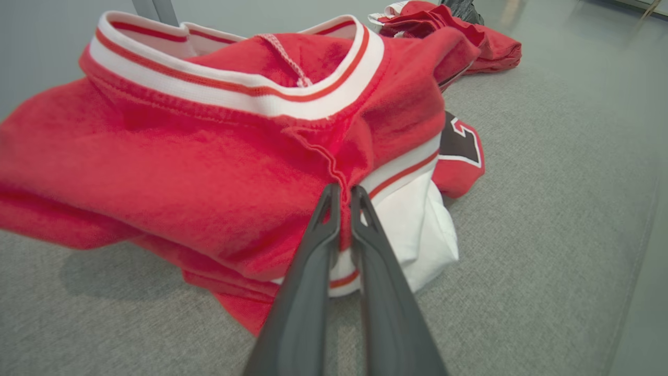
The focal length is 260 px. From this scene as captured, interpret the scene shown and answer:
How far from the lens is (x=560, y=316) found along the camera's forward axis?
5.46 inches

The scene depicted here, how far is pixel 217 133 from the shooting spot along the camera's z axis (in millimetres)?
102

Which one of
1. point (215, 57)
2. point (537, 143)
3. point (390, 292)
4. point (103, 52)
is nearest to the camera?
point (390, 292)

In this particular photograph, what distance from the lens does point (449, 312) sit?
0.426 ft

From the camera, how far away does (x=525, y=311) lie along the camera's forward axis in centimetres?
13.6

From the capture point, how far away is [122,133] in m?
0.098

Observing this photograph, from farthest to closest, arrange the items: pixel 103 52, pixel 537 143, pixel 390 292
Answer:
pixel 537 143 > pixel 103 52 > pixel 390 292

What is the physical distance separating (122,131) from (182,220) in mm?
46

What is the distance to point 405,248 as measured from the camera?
0.344ft

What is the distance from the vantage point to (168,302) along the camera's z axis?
11.8 centimetres

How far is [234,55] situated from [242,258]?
9.0 cm

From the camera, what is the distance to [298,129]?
9.8cm

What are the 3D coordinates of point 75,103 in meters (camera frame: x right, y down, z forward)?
(-0.103, -0.031, 0.097)

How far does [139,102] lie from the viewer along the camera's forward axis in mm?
95

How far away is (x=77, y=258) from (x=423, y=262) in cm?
17.5

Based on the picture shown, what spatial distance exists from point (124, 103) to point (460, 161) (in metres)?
0.165

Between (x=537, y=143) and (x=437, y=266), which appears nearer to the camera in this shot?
(x=437, y=266)

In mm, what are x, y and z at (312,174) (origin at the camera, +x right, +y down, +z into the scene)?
(-8, -2, 104)

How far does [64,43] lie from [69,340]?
21.82 inches

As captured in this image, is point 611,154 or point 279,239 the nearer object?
point 279,239

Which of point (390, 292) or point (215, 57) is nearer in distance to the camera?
point (390, 292)

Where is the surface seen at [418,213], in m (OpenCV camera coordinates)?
(0.037, 0.015, 0.112)

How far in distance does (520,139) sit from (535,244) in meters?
0.110
